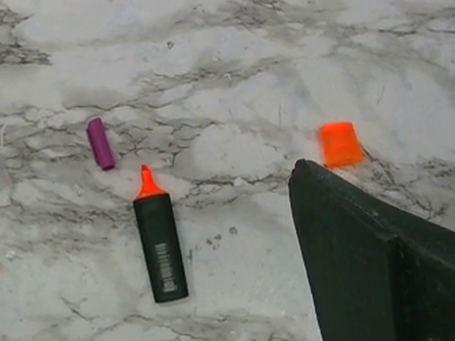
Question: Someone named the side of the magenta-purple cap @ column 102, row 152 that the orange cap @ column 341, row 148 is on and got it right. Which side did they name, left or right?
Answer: right

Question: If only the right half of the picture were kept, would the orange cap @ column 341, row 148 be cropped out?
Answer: no

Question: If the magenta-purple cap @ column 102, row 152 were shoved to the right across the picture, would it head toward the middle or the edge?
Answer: the middle

